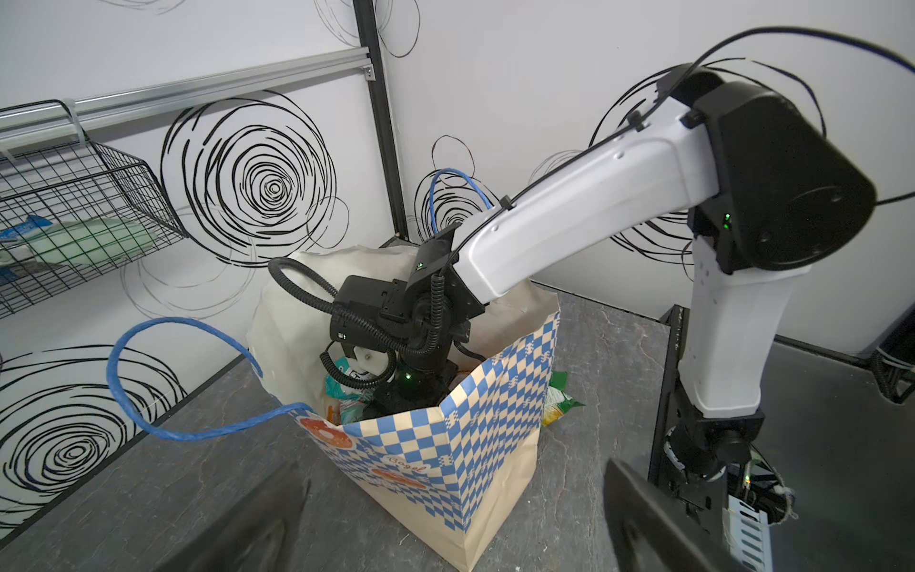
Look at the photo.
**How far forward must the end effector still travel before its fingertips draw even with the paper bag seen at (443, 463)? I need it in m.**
About 0.105 m along the axis.

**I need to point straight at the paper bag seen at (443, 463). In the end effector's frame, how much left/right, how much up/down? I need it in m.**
Go 0.007 m left and 0.137 m down.

